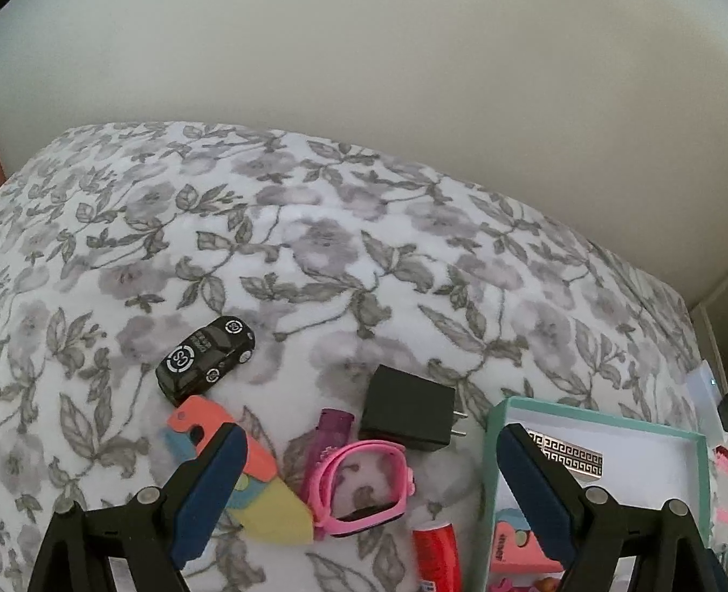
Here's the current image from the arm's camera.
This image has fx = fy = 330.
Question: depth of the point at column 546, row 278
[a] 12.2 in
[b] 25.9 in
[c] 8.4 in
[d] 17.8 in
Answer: [a]

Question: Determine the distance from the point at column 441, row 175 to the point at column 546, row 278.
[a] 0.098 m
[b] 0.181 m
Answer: [b]

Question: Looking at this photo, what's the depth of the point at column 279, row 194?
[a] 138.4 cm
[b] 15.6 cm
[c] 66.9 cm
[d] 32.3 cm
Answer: [d]

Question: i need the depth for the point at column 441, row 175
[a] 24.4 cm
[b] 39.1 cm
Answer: [b]

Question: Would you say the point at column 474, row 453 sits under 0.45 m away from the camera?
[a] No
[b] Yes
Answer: [b]

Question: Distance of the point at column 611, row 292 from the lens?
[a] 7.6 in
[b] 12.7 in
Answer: [b]

